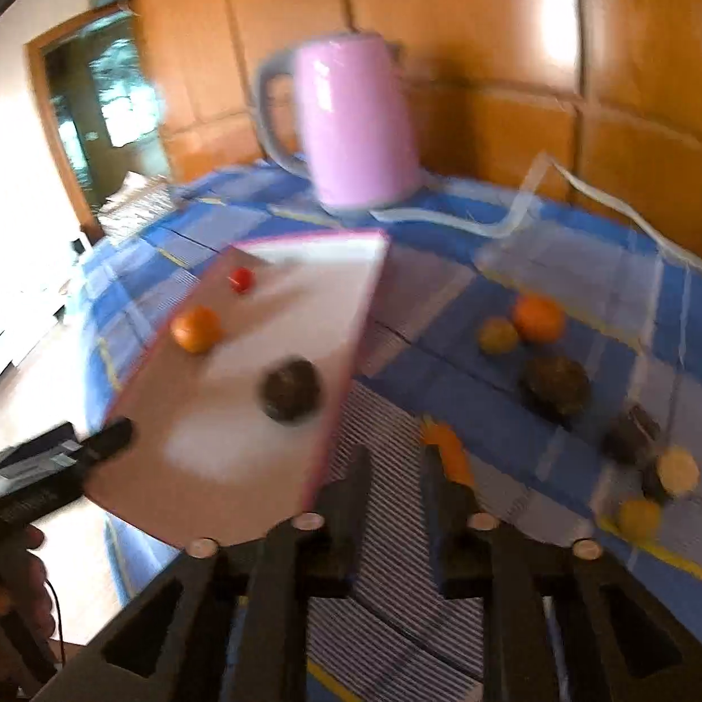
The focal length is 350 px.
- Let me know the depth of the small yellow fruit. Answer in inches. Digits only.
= 9.3
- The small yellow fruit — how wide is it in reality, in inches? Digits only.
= 1.2
